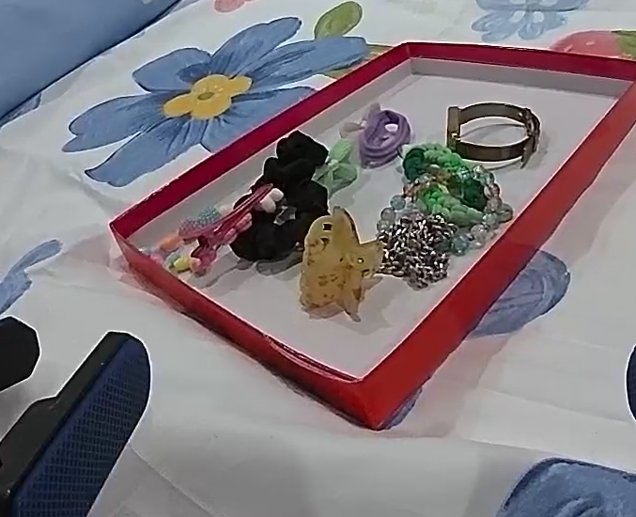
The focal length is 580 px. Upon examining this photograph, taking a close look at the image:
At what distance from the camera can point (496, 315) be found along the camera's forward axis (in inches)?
9.00

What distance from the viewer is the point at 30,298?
0.247 meters

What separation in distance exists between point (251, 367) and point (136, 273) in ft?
0.437

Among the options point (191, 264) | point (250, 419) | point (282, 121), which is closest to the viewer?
point (250, 419)

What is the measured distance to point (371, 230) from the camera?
305mm

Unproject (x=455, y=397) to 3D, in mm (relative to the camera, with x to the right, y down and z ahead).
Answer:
(49, 52, 204)

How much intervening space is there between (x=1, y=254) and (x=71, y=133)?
0.193 meters

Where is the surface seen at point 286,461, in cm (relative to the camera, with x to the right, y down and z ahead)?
(-1.0, 5.9, 16.0)

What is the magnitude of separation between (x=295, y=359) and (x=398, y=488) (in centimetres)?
6.8

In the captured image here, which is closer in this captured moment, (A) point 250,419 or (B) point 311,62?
(A) point 250,419

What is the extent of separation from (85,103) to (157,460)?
492mm

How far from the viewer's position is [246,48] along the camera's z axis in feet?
1.818

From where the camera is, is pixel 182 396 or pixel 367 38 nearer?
pixel 182 396

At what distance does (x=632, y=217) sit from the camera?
0.249m

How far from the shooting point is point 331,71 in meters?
0.463

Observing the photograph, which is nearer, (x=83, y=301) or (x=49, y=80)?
(x=83, y=301)

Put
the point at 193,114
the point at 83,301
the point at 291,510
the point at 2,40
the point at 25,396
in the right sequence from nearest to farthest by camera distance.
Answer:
the point at 291,510
the point at 25,396
the point at 83,301
the point at 193,114
the point at 2,40

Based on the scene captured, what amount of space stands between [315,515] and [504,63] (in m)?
0.355

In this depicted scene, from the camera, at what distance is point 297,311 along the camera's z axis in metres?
0.270

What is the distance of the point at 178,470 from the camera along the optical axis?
0.167 metres

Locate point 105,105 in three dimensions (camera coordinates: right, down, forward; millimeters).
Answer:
(-218, -146, 543)

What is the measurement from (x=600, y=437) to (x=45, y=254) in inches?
11.43

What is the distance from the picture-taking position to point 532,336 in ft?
0.701
